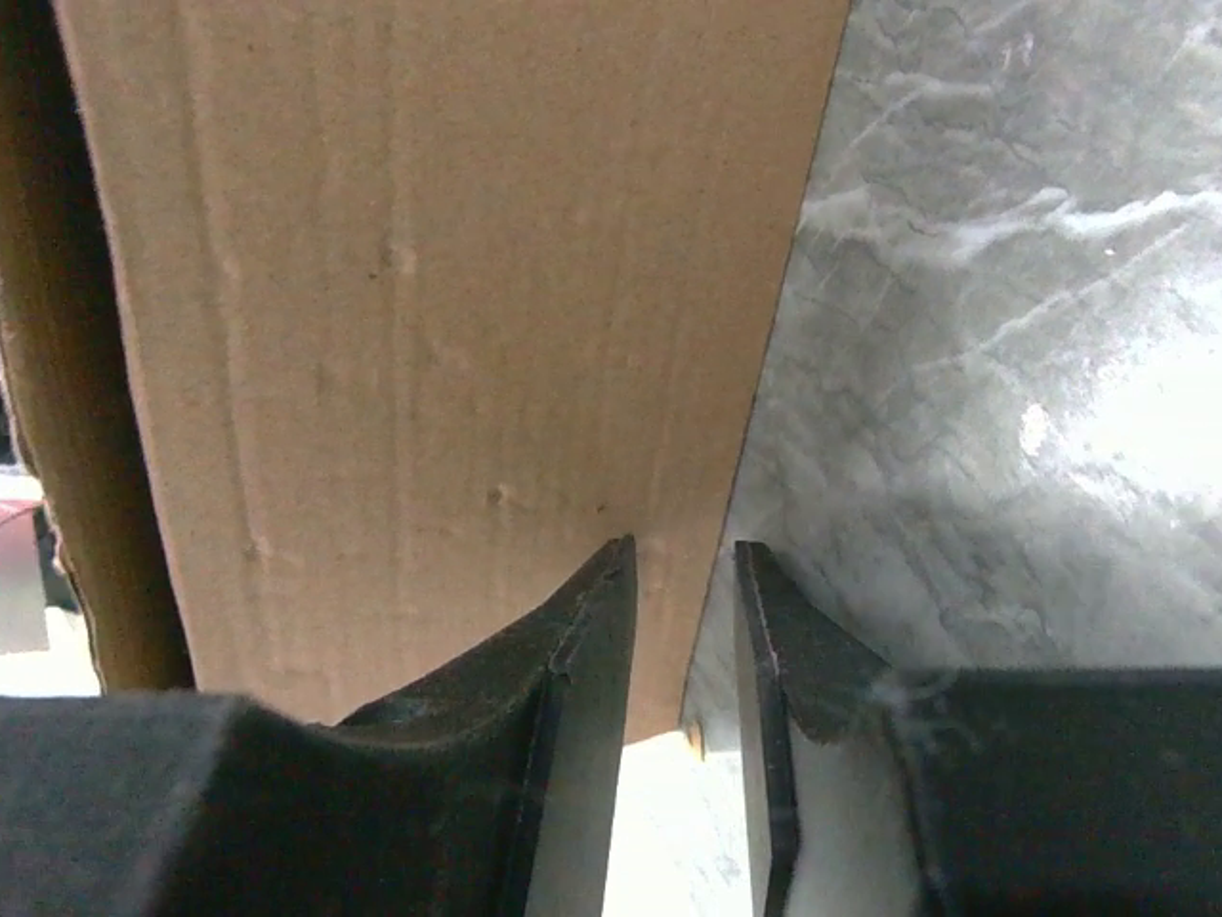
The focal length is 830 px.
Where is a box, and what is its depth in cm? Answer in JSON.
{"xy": [380, 348], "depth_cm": 10.7}
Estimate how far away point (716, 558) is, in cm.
16.7
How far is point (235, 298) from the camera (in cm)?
9.5
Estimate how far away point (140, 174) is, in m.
0.084
